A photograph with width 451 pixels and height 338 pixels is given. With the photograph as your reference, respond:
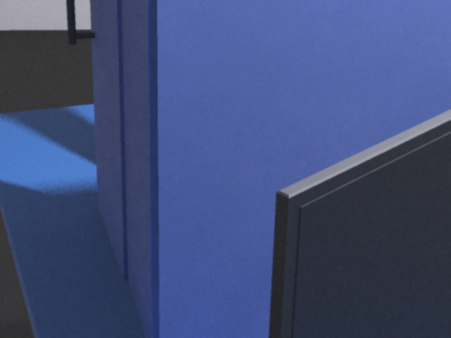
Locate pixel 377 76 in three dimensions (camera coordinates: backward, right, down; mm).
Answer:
(-1075, 163, -99)

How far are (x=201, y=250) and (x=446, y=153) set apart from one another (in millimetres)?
581

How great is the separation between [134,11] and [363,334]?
0.582 m

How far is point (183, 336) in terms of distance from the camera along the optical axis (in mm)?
1165

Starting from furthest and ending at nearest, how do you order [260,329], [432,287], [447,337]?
[260,329] > [447,337] > [432,287]

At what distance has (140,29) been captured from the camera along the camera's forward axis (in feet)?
3.387

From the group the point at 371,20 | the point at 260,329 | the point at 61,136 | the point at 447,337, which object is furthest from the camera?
the point at 61,136

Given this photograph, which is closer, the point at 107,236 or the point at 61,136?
the point at 107,236

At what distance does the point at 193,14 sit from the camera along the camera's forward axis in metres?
0.992

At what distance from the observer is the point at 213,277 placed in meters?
1.138

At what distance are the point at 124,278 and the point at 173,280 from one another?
0.202 meters

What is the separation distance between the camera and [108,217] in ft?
4.556

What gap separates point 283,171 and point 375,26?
0.186m

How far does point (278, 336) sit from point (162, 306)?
0.644m

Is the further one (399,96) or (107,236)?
(107,236)

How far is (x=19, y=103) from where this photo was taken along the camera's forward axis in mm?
3913

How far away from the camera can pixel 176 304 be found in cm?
114.2

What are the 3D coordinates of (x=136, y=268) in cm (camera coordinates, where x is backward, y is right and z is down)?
(-122.9, -10.9, 12.2)

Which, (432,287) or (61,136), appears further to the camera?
(61,136)

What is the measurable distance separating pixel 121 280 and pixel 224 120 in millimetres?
358

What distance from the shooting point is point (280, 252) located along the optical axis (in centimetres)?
48.6

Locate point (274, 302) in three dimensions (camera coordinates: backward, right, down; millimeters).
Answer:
(-500, 24, 67)

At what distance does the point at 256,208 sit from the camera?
3.646 feet
